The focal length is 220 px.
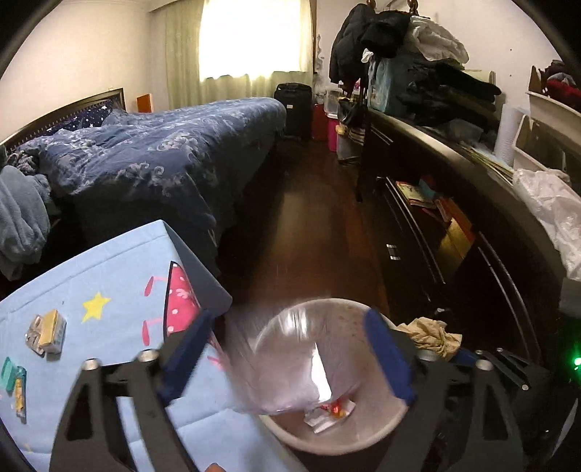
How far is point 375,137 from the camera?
96.3cm

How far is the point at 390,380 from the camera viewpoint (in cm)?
7.6

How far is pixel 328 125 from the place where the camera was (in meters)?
2.23

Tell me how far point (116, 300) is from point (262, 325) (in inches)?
23.29

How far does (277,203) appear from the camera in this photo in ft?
4.50

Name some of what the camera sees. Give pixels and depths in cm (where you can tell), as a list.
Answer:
- blue duvet (152, 159): 45.5 cm
- light blue cloth-covered table (90, 290)
- dark dresser (453, 217): 47.2 cm
- clear plastic wrapper (290, 370)

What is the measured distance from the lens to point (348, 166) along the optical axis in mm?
1927

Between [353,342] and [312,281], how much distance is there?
1.805 feet

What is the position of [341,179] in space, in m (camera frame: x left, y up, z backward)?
(-0.442, 0.566, -1.689)

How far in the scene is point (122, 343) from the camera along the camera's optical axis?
16.9 cm

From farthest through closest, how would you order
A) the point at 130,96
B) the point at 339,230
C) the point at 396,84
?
the point at 130,96 > the point at 339,230 > the point at 396,84

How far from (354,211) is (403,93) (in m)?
0.82

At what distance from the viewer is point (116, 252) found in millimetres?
273

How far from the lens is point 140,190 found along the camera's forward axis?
457 millimetres

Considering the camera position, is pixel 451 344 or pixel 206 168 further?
pixel 206 168

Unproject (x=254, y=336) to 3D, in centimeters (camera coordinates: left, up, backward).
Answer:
(10.8, -29.5, -71.7)

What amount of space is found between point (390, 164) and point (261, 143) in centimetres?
84.4

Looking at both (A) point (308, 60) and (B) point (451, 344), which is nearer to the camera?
(B) point (451, 344)
